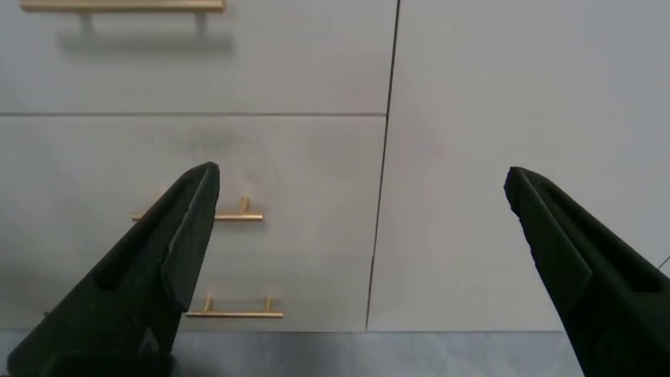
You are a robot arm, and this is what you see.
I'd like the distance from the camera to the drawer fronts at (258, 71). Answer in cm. 32.1 centimetres
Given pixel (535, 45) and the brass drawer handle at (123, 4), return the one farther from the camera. pixel (535, 45)
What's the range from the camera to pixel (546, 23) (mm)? 288 millimetres
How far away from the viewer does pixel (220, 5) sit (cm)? 25.9 centimetres
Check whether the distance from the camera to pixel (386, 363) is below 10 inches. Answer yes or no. no
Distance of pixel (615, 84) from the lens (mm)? 326 millimetres
